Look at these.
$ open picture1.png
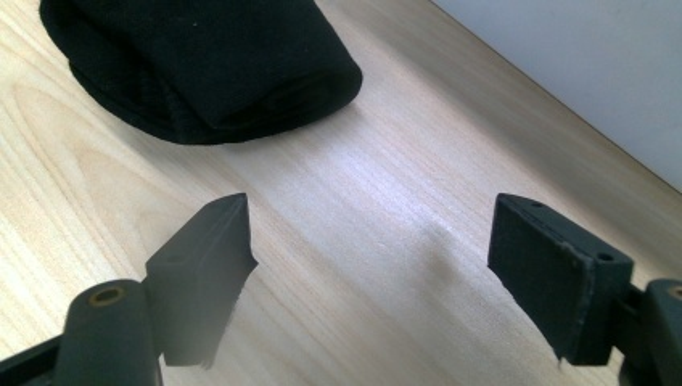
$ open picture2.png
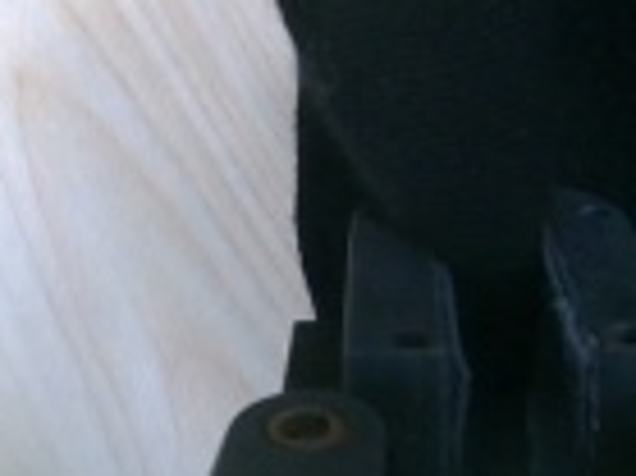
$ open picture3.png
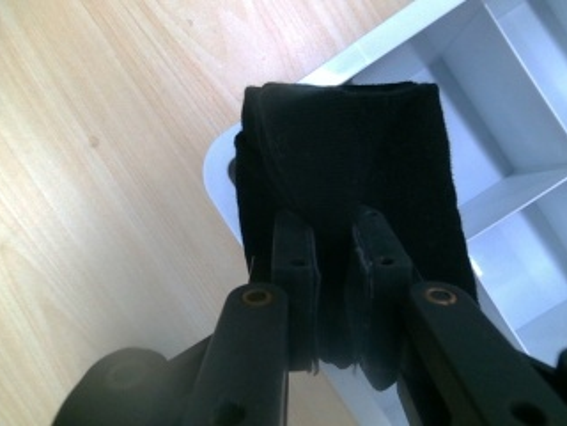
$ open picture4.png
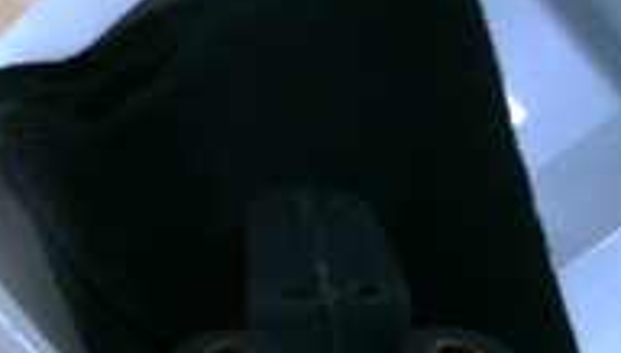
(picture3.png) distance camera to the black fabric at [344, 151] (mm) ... 99
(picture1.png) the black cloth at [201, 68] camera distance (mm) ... 114
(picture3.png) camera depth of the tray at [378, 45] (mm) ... 125
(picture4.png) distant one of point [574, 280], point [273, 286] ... point [574, 280]
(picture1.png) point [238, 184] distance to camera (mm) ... 135
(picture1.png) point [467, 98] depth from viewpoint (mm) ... 142
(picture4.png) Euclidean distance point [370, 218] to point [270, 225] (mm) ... 14
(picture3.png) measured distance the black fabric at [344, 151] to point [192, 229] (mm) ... 138
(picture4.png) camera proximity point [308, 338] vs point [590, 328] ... point [308, 338]
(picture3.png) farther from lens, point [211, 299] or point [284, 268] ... point [211, 299]
